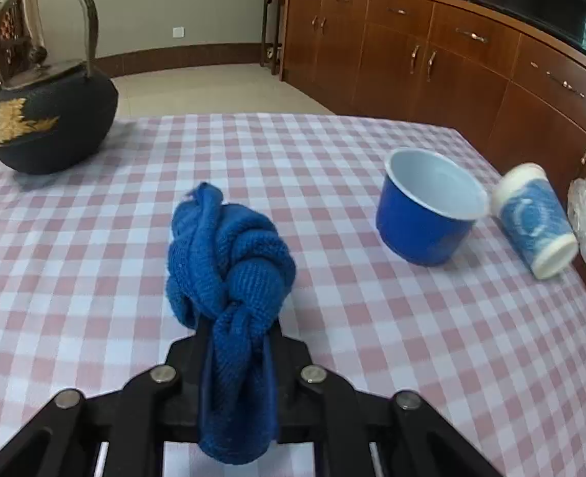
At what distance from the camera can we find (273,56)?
202.4cm

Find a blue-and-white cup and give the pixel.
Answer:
(536, 219)

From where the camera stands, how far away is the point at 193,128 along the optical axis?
0.31m

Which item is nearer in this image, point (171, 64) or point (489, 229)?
point (489, 229)

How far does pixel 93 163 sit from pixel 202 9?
2.30m

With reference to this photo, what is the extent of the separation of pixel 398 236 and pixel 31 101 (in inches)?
11.85

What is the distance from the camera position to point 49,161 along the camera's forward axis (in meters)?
0.21

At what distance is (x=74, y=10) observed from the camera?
52.58 inches

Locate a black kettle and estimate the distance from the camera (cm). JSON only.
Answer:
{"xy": [52, 116], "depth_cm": 18.1}

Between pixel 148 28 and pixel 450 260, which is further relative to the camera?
pixel 148 28

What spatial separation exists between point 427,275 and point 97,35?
318 millimetres

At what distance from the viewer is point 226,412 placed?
0.08 m

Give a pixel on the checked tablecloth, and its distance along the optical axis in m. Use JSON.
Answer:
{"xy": [42, 296], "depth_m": 0.142}

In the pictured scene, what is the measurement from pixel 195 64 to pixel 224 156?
2330 mm

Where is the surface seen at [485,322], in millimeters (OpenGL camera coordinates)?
(133, -56, -178)

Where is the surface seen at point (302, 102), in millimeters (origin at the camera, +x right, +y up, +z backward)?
(79, 778, -1696)

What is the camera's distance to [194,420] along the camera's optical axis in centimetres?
6.0

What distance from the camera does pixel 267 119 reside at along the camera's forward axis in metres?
0.35

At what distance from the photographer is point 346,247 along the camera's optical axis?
211 millimetres

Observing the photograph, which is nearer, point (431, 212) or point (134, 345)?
point (134, 345)

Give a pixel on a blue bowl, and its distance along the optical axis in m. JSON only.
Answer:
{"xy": [431, 214], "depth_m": 0.175}

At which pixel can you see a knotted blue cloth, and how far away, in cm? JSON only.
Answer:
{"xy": [229, 260], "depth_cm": 10.2}
